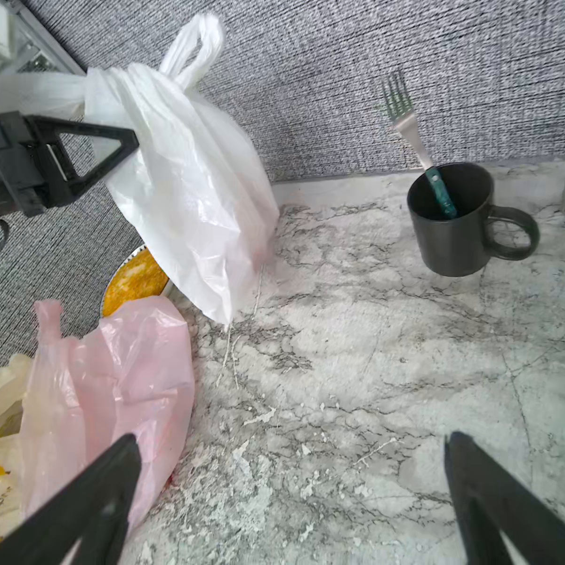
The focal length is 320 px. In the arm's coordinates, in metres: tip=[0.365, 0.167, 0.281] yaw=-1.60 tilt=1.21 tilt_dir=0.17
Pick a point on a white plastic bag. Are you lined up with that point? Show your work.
White plastic bag: pixel (189, 196)
Spot straight below the gripper: (430, 524)
Offset right in the picture ≈ -0.128 m
Offset up in the picture ≈ 0.222 m
Picture right, in the arm's axes = (cos(yaw), sin(yaw)) = (cos(-1.60), sin(-1.60)) = (-0.029, -1.000)
Picture up, in the arm's axes = (-sin(yaw), cos(yaw)) = (1.000, -0.029)
Move = offset right × picture right + offset up × picture up = -0.128 × (-0.029, -1.000) + 0.222 × (1.000, -0.029) = (0.226, 0.122) m
Goal = tip + move = (0.365, 0.167) + (0.226, 0.122) = (0.591, 0.289) m
Length of the move = √(0.226² + 0.122²) = 0.257 m
Lined up (within 0.02 m)? 0.257 ≥ 0.02, so no
